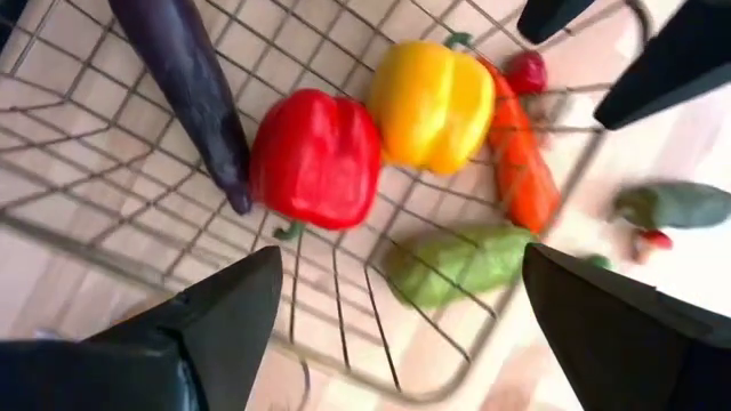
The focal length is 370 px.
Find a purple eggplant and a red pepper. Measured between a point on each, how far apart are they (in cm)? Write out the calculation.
Purple eggplant: pixel (187, 85), depth ≈ 22.5 cm
Red pepper: pixel (316, 156), depth ≈ 20.2 cm
Gap in the image plane ≈ 9.5 cm
Depth gap = 22.5 − 20.2 = 2.3 cm
Total distance = √(gap in the image plane² + depth gap²) = √(9.5² + 2.3²) = 9.8 cm
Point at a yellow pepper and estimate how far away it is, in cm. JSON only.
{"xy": [432, 103], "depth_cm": 21.2}
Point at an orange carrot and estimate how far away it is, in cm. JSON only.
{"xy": [524, 160], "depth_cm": 27.9}
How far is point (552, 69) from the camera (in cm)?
30.9
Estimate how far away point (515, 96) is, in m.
0.28
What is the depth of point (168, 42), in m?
0.21
